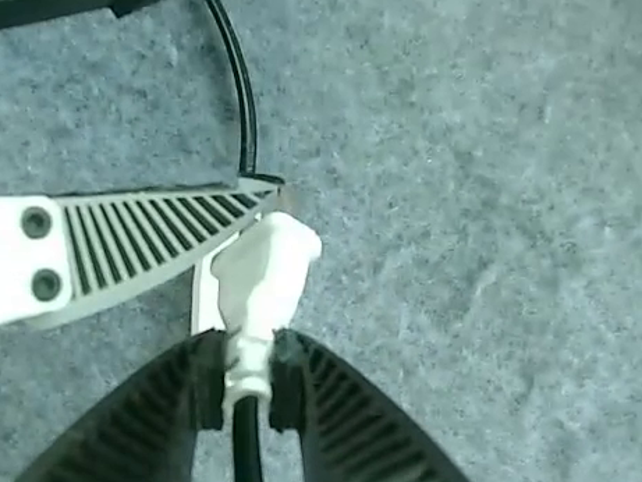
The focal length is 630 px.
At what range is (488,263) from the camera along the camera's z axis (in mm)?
217

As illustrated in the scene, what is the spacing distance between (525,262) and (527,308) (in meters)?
0.016

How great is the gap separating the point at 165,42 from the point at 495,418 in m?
0.167

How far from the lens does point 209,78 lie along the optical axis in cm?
20.8

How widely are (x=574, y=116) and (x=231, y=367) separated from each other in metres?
0.165

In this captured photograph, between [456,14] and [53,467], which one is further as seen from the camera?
[456,14]

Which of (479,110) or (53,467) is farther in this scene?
(479,110)

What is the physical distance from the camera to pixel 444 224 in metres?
0.216

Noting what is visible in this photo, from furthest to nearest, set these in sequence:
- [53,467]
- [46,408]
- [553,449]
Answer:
1. [553,449]
2. [46,408]
3. [53,467]

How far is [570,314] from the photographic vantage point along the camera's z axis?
8.64 inches

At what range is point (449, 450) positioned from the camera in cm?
21.3

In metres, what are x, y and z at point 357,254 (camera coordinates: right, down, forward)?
(0.012, 0.004, 0.212)

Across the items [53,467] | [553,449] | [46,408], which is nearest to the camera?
[53,467]

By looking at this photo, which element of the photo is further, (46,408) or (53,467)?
(46,408)

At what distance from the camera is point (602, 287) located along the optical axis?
22.2 centimetres

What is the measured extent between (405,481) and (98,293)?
61 millimetres

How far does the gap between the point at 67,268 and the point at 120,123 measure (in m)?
0.114

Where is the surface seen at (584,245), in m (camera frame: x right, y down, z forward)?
(0.091, 0.002, 0.222)

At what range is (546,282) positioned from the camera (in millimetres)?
219

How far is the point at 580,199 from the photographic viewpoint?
0.730 ft

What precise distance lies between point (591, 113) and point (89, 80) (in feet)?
0.565

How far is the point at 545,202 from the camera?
221 millimetres

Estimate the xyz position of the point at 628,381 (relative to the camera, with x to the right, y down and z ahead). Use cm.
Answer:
(10.5, 4.8, 22.1)
